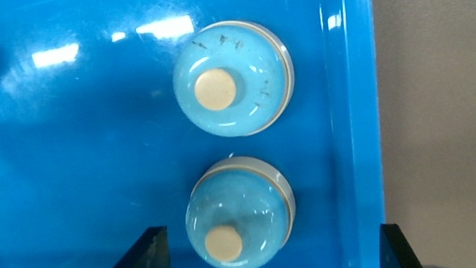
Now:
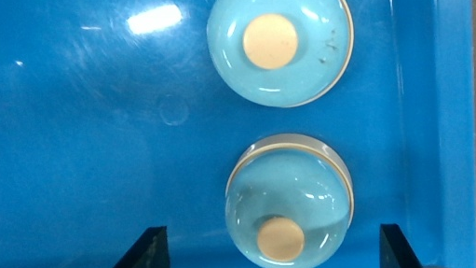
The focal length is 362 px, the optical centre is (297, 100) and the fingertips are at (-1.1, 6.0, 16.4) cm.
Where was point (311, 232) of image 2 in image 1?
[250, 237]
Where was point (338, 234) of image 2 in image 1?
[274, 240]
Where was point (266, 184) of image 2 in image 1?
[216, 198]
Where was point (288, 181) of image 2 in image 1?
[233, 196]
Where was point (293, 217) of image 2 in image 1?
[235, 225]
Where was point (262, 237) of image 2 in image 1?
[210, 241]
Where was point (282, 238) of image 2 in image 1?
[225, 242]
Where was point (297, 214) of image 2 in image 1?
[238, 223]
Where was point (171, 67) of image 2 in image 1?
[150, 97]
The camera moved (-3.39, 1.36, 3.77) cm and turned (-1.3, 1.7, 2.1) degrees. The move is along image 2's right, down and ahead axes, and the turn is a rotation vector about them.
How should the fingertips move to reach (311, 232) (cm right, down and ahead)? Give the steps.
In image 1: (250, 237)
Lens distortion: small
Without the rotation = (250, 237) rotated by (1.3, -1.7, -2.1) degrees = (244, 230)
Disparity in x = 244 - 311 = -67 px
Pixels from centre = 244 - 297 = -53 px
Depth = (focal length × move right - pixels from centre × move ahead) / disparity = (362 × (-3.39) - (-53) × 3.77) / (-67) = (-1227.18 - (-199.81)) / (-67) = -1027.37 / (-67) = 15.3 cm
Right of the camera = (x - centre x) × depth / focal length = (311 - 297) × 15.3 / 362 = 0.6 cm
Down from the camera = (y - centre y) × depth / focal length = (232 - 100) × 15.3 / 362 = 5.6 cm
Offset = (right, down, depth) - fingertips = (0.6, 5.6, 15.3) - (-1.1, 6.0, 16.4) = (1.7, -0.4, -1.1) cm
Would closing now pinch that exact spot? yes
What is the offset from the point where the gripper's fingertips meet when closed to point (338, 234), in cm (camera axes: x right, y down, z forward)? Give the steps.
In image 1: (274, 240)
Lens distortion: small
Without the rotation = (274, 240) rotated by (1.3, -1.7, -2.1) degrees = (268, 232)
Disparity in x = 268 - 338 = -70 px
Pixels from centre = 268 - 297 = -29 px
Depth = (focal length × move right - pixels from centre × move ahead) / disparity = (362 × (-3.39) - (-29) × 3.77) / (-70) = (-1227.18 - (-109.33)) / (-70) = -1117.85 / (-70) = 16.0 cm
Right of the camera = (x - centre x) × depth / focal length = (338 - 297) × 16.0 / 362 = 1.8 cm
Down from the camera = (y - centre y) × depth / focal length = (234 - 100) × 16.0 / 362 = 5.9 cm
Offset = (right, down, depth) - fingertips = (1.8, 5.9, 16.0) - (-1.1, 6.0, 16.4) = (2.9, -0.1, -0.4) cm
Would closing now pinch that exact spot? maybe
